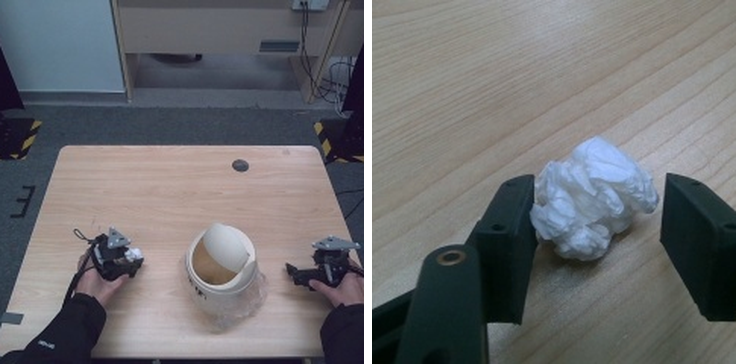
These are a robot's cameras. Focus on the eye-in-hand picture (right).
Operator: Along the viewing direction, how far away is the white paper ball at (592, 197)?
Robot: 8.7 cm.
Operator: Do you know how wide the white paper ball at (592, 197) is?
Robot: 3.1 cm.
